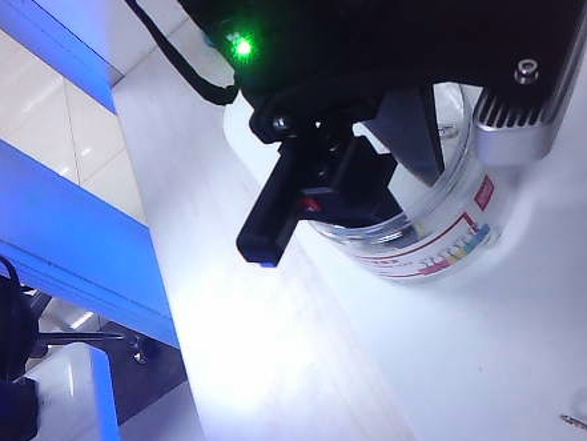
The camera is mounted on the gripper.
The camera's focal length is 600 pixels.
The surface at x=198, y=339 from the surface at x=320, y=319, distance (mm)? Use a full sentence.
distance from the surface at x=198, y=339 to the surface at x=320, y=319 is roughly 107 mm
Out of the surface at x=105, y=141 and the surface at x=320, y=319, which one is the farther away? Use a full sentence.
Out of the surface at x=105, y=141 and the surface at x=320, y=319, the one further from the camera is the surface at x=105, y=141.
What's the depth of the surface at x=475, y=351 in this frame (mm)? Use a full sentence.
The distance from the camera to the surface at x=475, y=351 comes out to 287 mm.
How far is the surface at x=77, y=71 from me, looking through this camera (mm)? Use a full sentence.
The distance from the camera to the surface at x=77, y=71 comes out to 666 mm.
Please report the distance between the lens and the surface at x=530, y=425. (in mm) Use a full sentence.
Along the camera's viewing axis, the surface at x=530, y=425 is 261 mm out.
